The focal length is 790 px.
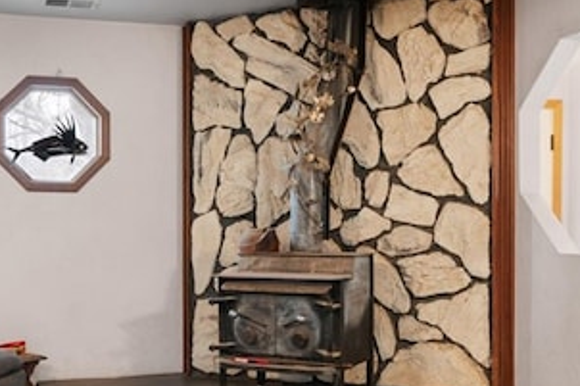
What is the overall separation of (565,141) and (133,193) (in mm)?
2821

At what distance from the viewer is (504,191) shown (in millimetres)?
3831

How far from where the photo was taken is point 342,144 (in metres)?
4.26

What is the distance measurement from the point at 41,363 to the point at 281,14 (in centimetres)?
236

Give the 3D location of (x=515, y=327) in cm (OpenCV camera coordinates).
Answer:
(107, 64, 382)

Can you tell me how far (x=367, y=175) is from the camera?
416cm

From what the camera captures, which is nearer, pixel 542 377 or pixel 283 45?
pixel 542 377

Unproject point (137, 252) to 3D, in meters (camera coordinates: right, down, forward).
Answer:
(-0.89, 0.35, 4.52)

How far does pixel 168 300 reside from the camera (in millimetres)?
4553

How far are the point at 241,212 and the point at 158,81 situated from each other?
924 mm

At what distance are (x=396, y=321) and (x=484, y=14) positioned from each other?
61.5 inches

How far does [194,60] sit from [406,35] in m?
1.23

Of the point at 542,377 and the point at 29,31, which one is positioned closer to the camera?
the point at 542,377

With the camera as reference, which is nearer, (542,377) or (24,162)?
(542,377)

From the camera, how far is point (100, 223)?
4.46 m

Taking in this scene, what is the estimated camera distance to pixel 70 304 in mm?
4359

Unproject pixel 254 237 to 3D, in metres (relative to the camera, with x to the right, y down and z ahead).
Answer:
(-0.18, 0.22, 3.93)

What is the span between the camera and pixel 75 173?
444cm

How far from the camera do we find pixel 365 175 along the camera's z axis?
4172 mm

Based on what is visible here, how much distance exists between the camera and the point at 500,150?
12.6ft

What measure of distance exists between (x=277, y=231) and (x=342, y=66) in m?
0.98
